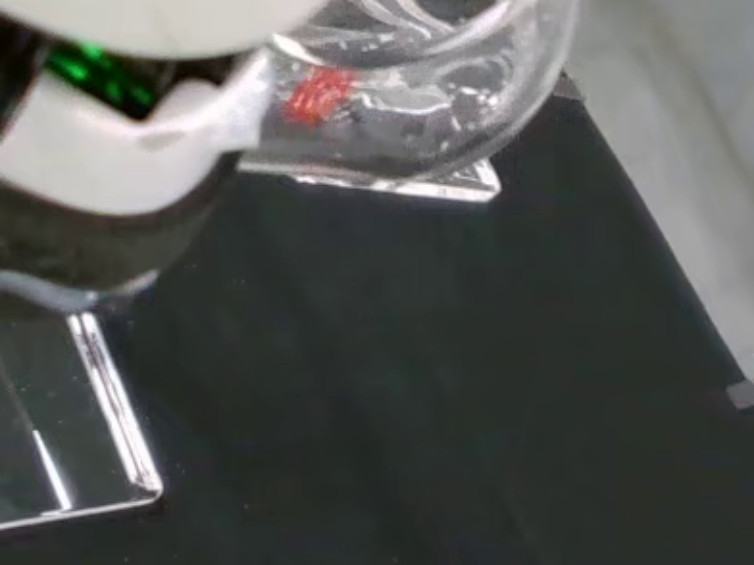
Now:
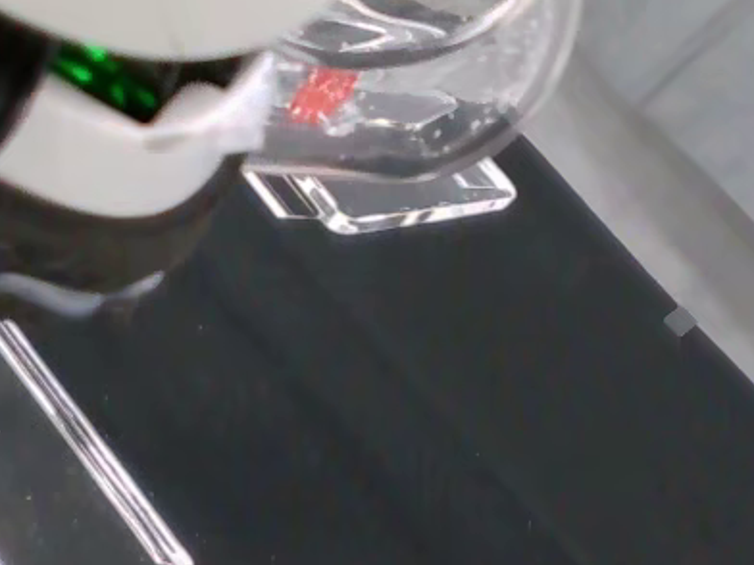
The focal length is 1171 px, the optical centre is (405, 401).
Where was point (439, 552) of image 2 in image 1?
[415, 544]
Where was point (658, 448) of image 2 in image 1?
[680, 508]
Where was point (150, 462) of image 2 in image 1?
[153, 389]
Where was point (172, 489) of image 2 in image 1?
[166, 418]
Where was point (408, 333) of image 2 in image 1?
[449, 337]
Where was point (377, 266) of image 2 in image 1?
[438, 268]
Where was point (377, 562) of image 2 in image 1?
[349, 536]
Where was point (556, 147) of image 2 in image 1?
[677, 206]
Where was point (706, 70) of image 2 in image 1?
out of view
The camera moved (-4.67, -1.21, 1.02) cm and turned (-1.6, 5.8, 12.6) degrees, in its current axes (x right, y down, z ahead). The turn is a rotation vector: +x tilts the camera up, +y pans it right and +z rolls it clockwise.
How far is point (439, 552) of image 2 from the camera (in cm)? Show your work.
Match in image 1: (415, 544)
Lens distortion: small
With the camera's turn undone = (415, 544) rotated by (1.6, -5.8, -12.6) degrees = (325, 519)
Shift in x = 325 - 439 = -114 px
Pixels from centre = 325 - 405 = -80 px
Depth = (focal length * move right - pixels from centre * move ahead) / shift = (1171 * (-4.67) - (-80) * 1.02) / (-114) = (-5468.57 - (-81.6)) / (-114) = -5386.97 / (-114) = 47.3 cm
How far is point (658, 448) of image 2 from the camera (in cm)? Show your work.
Match in image 1: (680, 508)
Lens distortion: small
With the camera's turn undone = (680, 508) rotated by (1.6, -5.8, -12.6) degrees = (571, 425)
Shift in x = 571 - 658 = -87 px
Pixels from centre = 571 - 405 = 166 px
Depth = (focal length * move right - pixels from centre * move ahead) / shift = (1171 * (-4.67) - 166 * 1.02) / (-87) = (-5468.57 - 169.32) / (-87) = -5637.89 / (-87) = 64.8 cm
